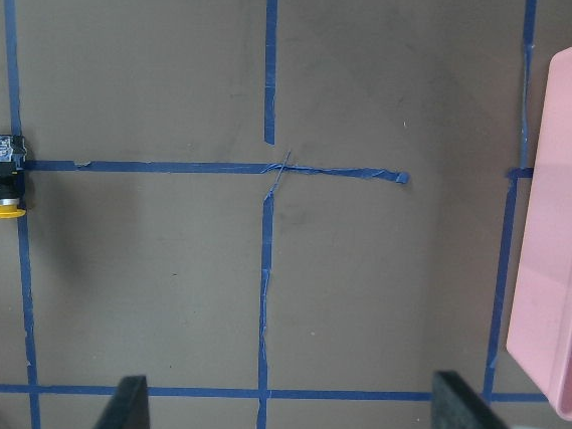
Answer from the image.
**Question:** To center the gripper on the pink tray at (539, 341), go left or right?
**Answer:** Right

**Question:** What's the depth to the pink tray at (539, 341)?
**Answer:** 41 cm

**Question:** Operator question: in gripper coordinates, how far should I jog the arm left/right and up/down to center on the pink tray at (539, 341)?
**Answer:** 24 cm right, then 8 cm down

